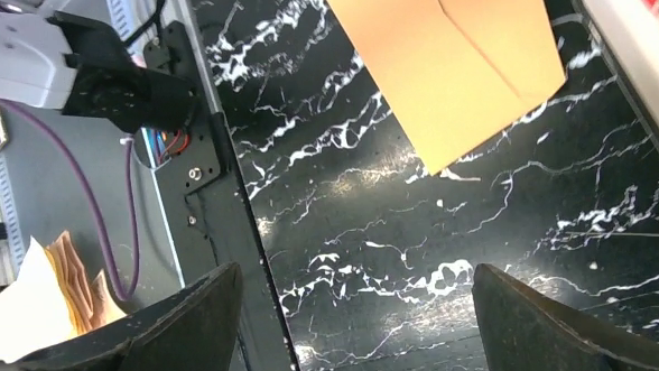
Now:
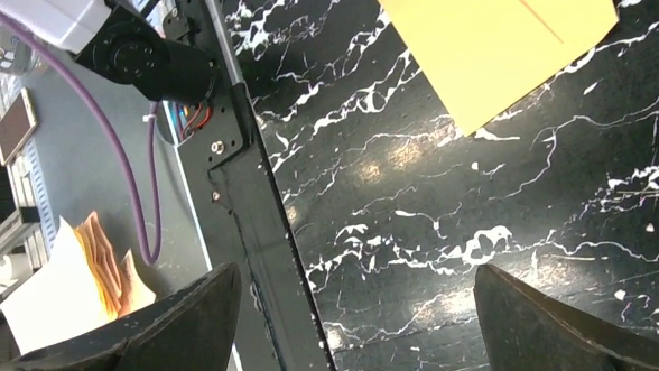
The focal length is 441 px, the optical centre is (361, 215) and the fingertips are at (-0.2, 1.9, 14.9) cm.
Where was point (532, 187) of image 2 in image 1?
[491, 225]
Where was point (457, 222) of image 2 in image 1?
[423, 254]
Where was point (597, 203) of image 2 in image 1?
[548, 242]
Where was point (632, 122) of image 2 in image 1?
[579, 170]
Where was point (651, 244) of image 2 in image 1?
[594, 281]
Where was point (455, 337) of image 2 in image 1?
[419, 363]
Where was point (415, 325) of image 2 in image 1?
[382, 350]
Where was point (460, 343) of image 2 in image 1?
[424, 368]
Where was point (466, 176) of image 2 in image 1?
[432, 212]
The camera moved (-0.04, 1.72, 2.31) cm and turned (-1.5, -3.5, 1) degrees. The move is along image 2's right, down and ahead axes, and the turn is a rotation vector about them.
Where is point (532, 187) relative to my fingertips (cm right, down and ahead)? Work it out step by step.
In image 1: (491, 225)
Lens distortion: small
Corrected for the turn = (491, 225) rotated by (1.5, 3.5, -1) degrees = (521, 211)
Disparity in y = 211 - 187 = 24 px
Pixels from centre = 211 - 215 = -4 px
Depth = (focal length · move down - pixels from centre · move ahead) / disparity = (441 · 1.72 - (-4) · 2.31) / 24 = (758.52 - (-9.24)) / 24 = 767.76 / 24 = 32.0 cm
Right of the camera = (x - centre x) · depth / focal length = (532 - 361) · 32.0 / 441 = 12.4 cm
Down from the camera = (y - centre y) · depth / focal length = (187 - 215) · 32.0 / 441 = -2.0 cm
From the fingertips = (right, down, depth) - fingertips = (12.4, -2.0, 32.0) - (-0.2, 1.9, 14.9) = (12.6, -3.9, 17.1) cm
Between the fingers? no
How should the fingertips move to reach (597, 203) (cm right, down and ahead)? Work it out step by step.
In image 1: (548, 242)
Lens distortion: small
Corrected for the turn = (548, 242) rotated by (1.5, 3.5, -1) degrees = (581, 227)
Disparity in y = 227 - 203 = 24 px
Pixels from centre = 227 - 215 = 12 px
Depth = (focal length · move down - pixels from centre · move ahead) / disparity = (441 · 1.72 - 12 · 2.31) / 24 = (758.52 - 27.72) / 24 = 730.8 / 24 = 30.4 cm
Right of the camera ≈ 16.4 cm
Down from the camera ≈ -0.8 cm
From the fingertips = (right, down, depth) - fingertips = (16.4, -0.8, 30.4) - (-0.2, 1.9, 14.9) = (16.6, -2.7, 15.5) cm
Between the fingers? no
